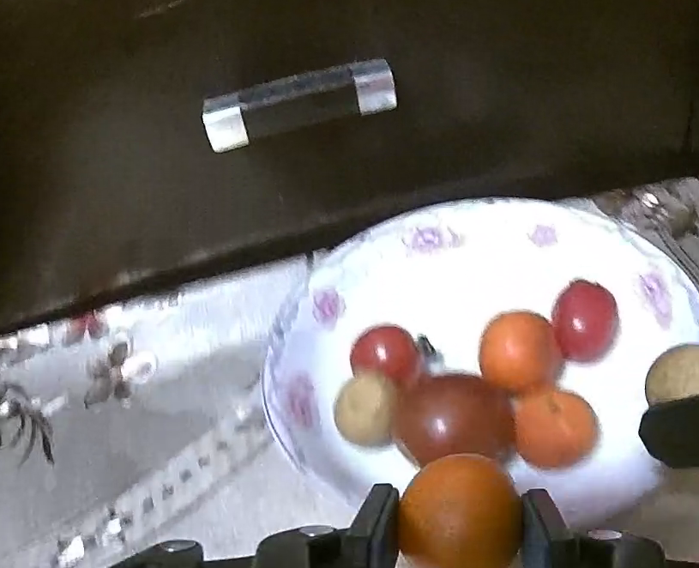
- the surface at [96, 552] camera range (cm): 23.7
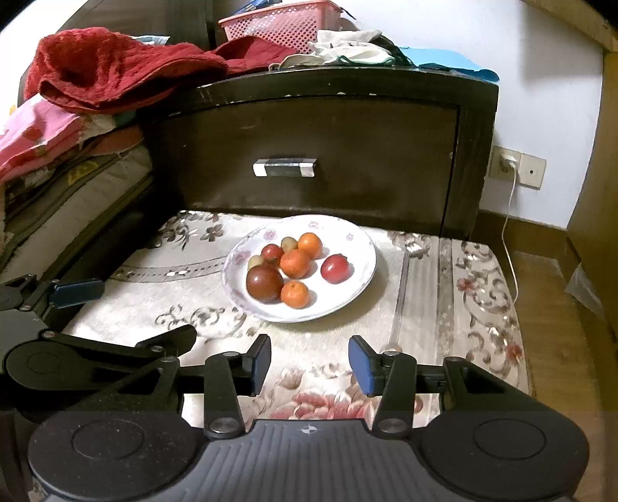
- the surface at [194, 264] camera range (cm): 40.0
